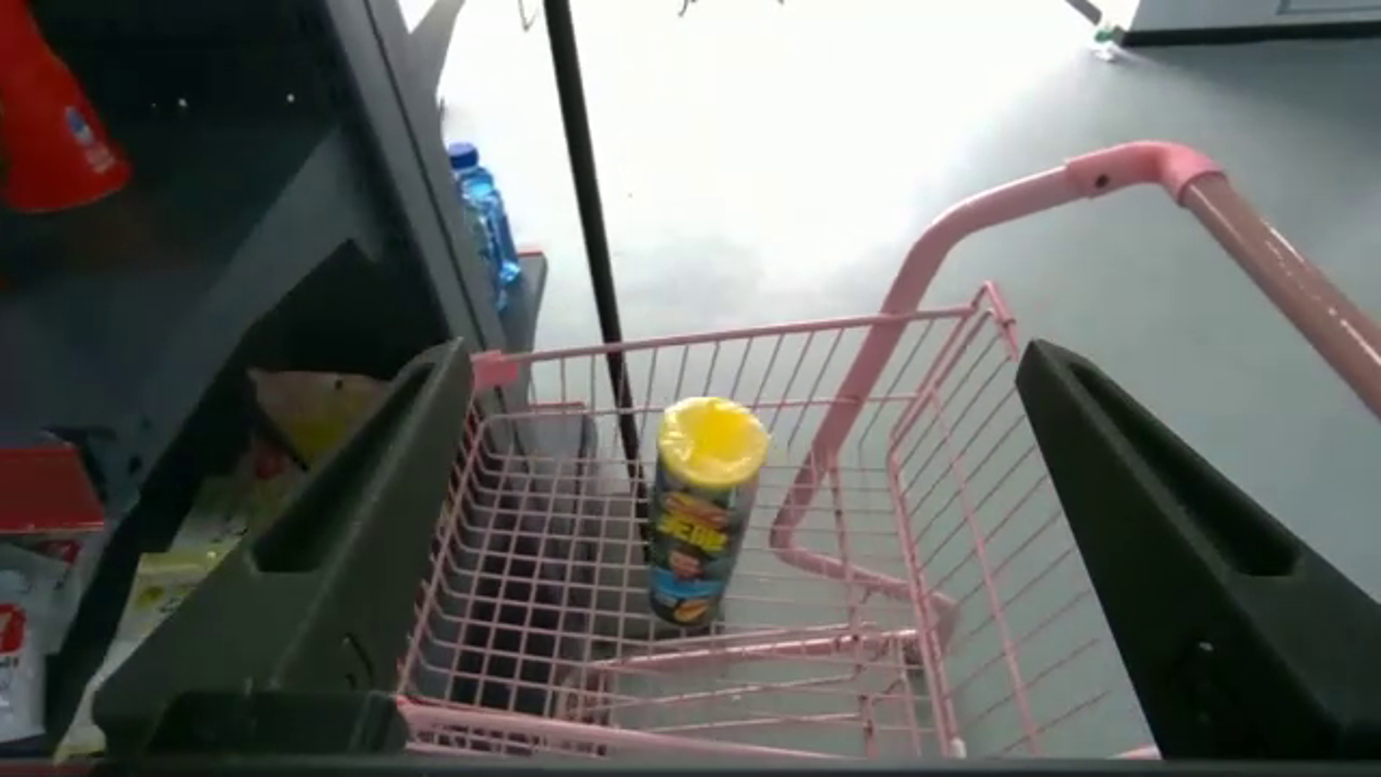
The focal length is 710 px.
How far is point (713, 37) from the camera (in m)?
2.816
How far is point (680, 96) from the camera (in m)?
2.510
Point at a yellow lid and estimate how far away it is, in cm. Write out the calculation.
Position in the image: (713, 439)
Edge pixels: (659, 442), (767, 442)
Size in the image = 767 - 659 = 108 px
True size: about 6.7 cm
Depth = focal length * true size / size in the image = 710 * 6.7 / 108 = 44.0 cm
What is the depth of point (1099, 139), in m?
2.201
